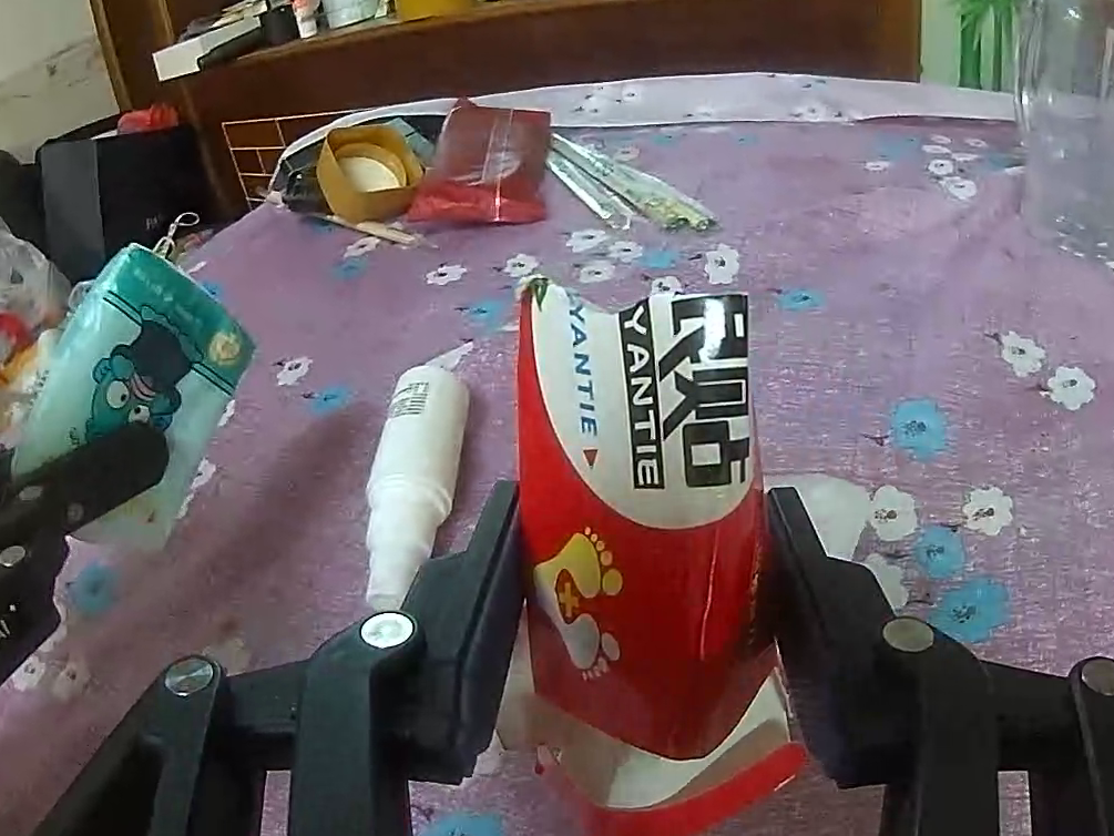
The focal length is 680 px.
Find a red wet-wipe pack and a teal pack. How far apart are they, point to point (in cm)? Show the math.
Red wet-wipe pack: pixel (488, 166), depth ~ 44.2 cm
Teal pack: pixel (150, 346), depth ~ 15.4 cm
Difference across the image ~ 11.7 cm
Depth difference = 44.2 - 15.4 = 28.8 cm
Total distance = sqrt(difference across the image**2 + depth difference**2) = sqrt(11.7**2 + 28.8**2) = 31.1 cm
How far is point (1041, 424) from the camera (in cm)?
23.1
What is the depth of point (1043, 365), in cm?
25.8
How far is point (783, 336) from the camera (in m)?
0.295
